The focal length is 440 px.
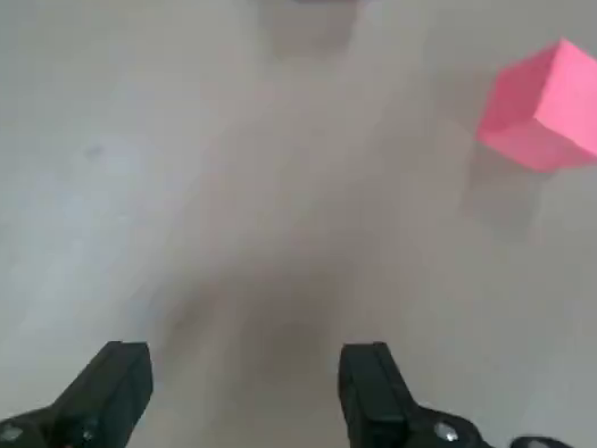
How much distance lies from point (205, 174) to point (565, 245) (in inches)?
11.35

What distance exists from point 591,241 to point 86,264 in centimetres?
38.1

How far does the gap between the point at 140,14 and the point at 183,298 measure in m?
0.181

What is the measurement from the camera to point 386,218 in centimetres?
31.4

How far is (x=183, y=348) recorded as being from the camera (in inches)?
10.77

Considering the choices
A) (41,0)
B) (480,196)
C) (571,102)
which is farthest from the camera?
(480,196)

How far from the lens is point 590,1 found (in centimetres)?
37.0

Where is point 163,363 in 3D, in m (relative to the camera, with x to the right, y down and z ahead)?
(-0.084, 0.086, 0.270)

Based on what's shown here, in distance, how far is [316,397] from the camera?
0.298 metres

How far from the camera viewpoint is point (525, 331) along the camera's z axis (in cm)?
34.8

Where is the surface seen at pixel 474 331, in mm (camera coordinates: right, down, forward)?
(131, 80, 334)

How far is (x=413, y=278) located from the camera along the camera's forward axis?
32.0 cm

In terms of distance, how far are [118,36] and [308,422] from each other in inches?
10.93

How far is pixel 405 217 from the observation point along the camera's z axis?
0.319 meters

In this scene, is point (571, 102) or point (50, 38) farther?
point (571, 102)

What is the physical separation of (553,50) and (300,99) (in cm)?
16.8

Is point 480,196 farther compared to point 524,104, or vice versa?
point 480,196

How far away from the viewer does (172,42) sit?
273 millimetres

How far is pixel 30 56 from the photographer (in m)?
0.250

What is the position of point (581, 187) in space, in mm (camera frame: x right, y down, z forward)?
(229, -30, 365)

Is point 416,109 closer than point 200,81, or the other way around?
point 200,81

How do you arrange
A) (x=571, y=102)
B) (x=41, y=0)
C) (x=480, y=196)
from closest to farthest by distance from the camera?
(x=41, y=0)
(x=571, y=102)
(x=480, y=196)

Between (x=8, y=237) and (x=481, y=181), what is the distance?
0.322 m
